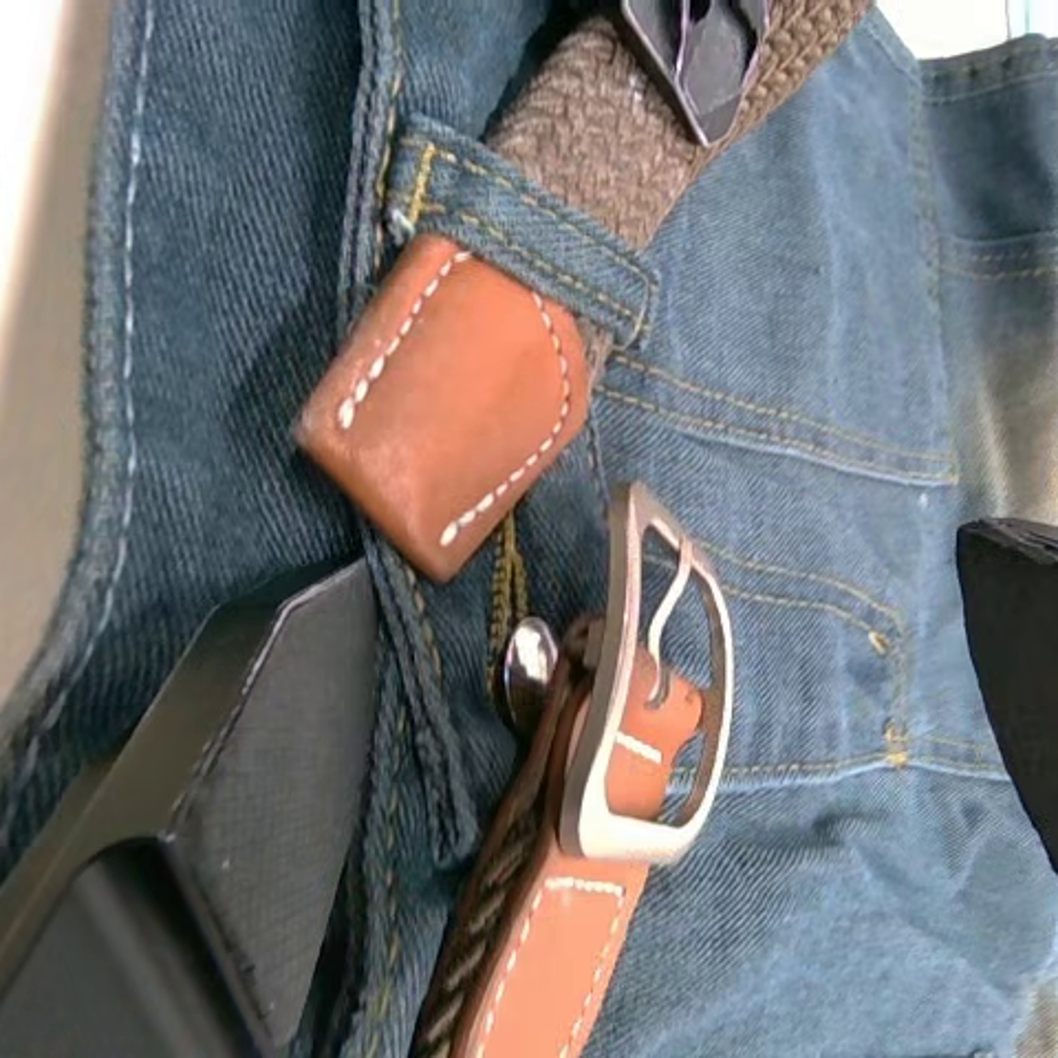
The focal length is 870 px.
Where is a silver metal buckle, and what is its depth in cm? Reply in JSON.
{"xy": [594, 832], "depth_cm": 9.5}
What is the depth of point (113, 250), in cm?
8.8
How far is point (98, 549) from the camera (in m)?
0.083
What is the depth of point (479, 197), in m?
0.099
